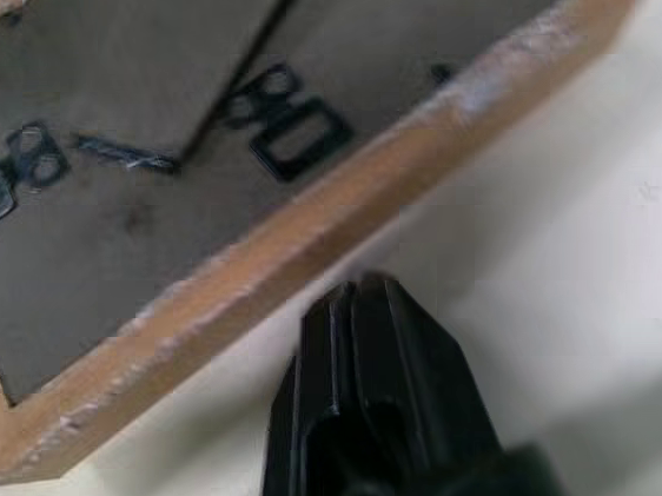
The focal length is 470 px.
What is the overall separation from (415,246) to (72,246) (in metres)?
0.076

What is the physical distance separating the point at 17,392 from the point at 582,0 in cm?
14.1

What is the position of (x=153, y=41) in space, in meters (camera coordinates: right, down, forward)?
(-0.044, -0.052, 0.116)

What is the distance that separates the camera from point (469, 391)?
6.5 centimetres

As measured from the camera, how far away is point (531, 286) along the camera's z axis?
0.348 feet

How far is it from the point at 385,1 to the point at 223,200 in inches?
2.42

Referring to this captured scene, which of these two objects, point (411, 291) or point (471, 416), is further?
point (411, 291)

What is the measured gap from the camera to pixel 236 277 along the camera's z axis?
0.091 meters

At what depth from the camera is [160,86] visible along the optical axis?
11.1 centimetres

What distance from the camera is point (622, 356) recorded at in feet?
0.326

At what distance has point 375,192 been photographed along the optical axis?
9.6 centimetres

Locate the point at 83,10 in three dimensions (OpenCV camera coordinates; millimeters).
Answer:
(-66, -64, 123)

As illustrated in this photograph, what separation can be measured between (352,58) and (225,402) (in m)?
0.084

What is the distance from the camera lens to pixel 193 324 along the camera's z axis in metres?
0.088

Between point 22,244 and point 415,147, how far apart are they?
0.283 ft

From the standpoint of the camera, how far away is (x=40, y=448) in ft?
0.268

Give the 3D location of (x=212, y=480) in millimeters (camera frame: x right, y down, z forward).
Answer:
(-26, 51, 99)

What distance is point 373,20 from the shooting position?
0.110 metres

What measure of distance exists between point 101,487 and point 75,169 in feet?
0.234

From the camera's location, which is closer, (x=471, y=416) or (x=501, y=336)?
(x=471, y=416)
